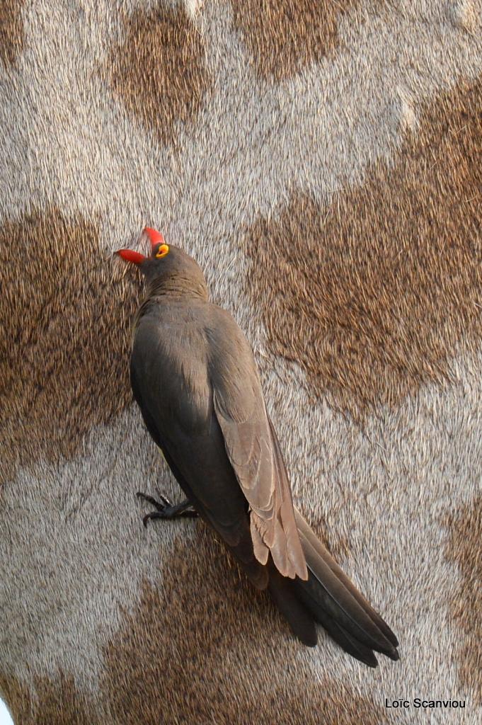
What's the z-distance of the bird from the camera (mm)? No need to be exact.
495
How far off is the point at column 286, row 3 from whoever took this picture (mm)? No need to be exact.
518
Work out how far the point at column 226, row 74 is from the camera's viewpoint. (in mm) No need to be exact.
518
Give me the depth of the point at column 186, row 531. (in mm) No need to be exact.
514
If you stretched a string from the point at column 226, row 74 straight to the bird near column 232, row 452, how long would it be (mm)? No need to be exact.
157
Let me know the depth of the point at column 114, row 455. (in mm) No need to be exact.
514
